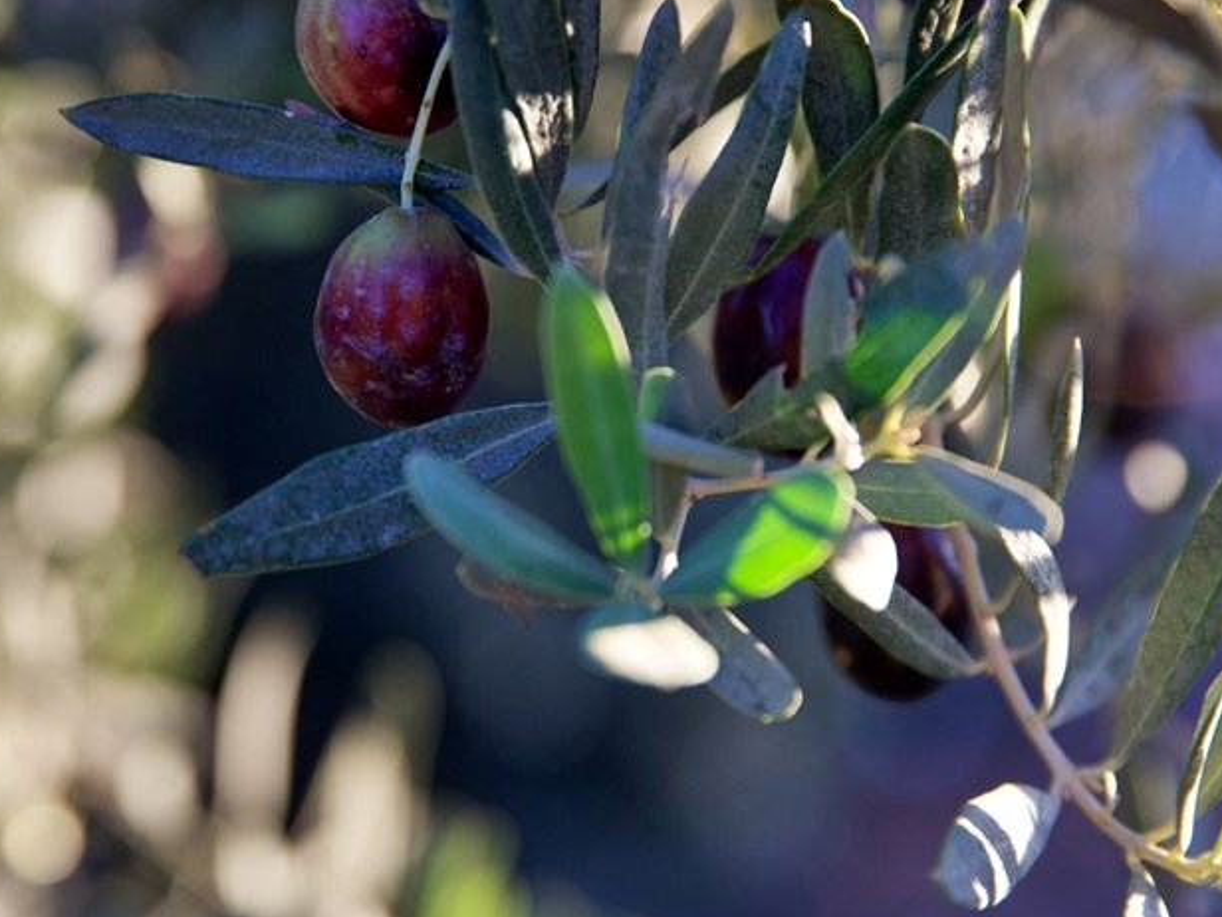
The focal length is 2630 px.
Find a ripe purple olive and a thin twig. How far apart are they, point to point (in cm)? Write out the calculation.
Ripe purple olive: at (401, 318), depth ≈ 26.3 cm
Thin twig: at (1036, 723), depth ≈ 27.0 cm
Offset in the image plane ≈ 7.7 cm
Depth offset = 27.0 − 26.3 = 0.7 cm
Straight-line distance = √(offset in the image plane² + depth offset²) = √(7.7² + 0.7²) = 7.7 cm
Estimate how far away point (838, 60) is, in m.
0.248
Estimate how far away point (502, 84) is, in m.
0.240
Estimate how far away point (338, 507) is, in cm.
25.0
